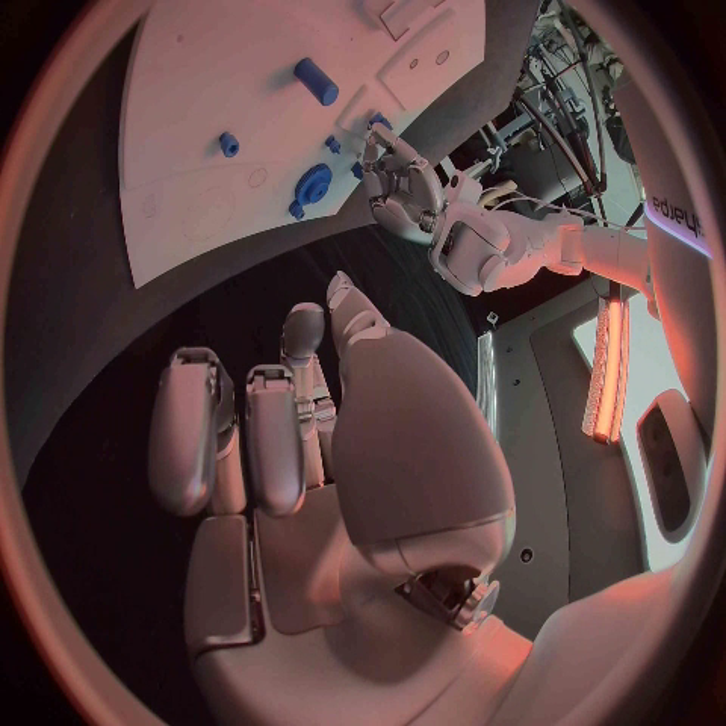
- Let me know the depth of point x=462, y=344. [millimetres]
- Estimated at 2065 millimetres.
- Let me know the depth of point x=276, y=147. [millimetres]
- Estimated at 154 millimetres.
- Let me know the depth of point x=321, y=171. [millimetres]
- Estimated at 230 millimetres.
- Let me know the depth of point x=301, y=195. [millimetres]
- Estimated at 246 millimetres.
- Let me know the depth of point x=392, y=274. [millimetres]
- Estimated at 1391 millimetres.
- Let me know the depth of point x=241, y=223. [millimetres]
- Estimated at 212 millimetres.
